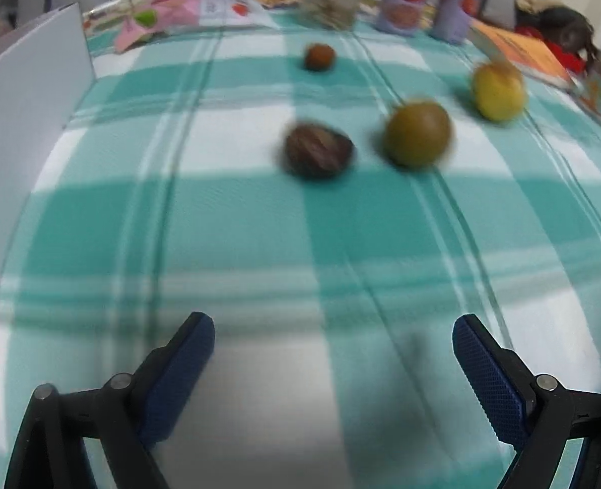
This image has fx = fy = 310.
Is the point at (504, 257) farther from the camera than the point at (303, 338), or is it the other way around? Answer in a sentence.
That's the point at (504, 257).
So how far away from us is the point at (420, 263) in this picture? In mm, please. Answer in a sentence.
It's 154 millimeters away.
Say the depth of the point at (210, 14). In mm, please. Answer in a sentence.
The camera is 302 millimeters from the point at (210, 14).
